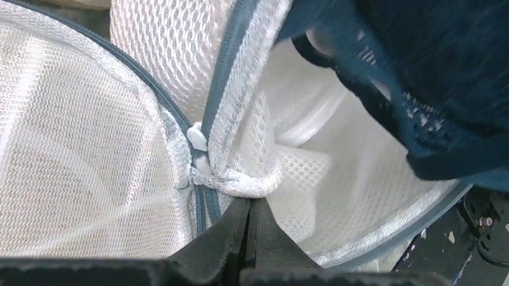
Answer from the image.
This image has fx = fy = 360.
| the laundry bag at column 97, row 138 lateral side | left |
